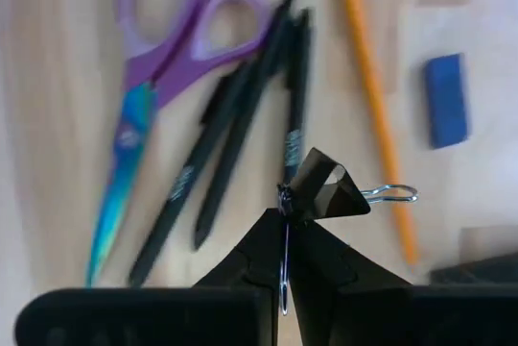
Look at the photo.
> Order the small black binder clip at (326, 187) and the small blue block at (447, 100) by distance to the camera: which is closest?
small black binder clip
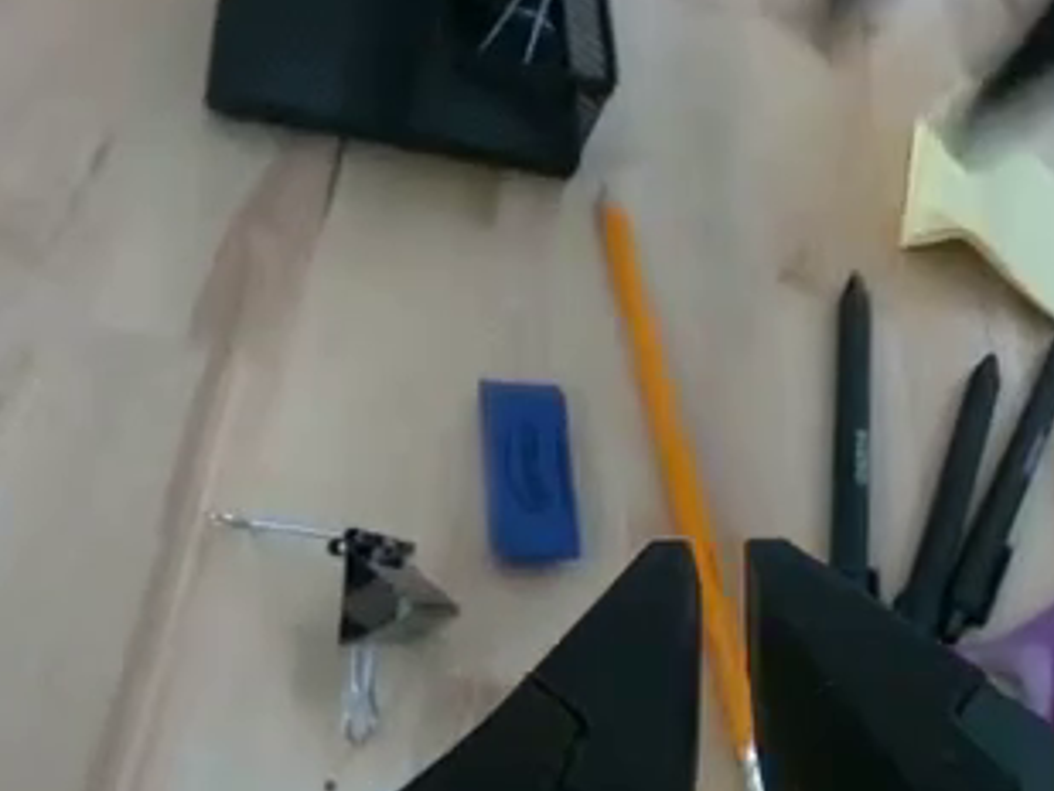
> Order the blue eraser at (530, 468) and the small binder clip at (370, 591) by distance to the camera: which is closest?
small binder clip
